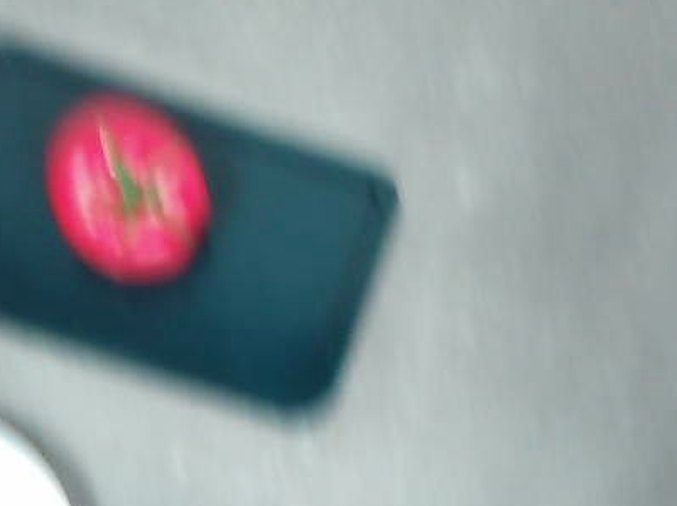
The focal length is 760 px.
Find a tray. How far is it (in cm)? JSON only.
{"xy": [276, 287], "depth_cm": 42.6}
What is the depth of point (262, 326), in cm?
42.2
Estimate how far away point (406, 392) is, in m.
0.429
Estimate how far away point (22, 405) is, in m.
0.404
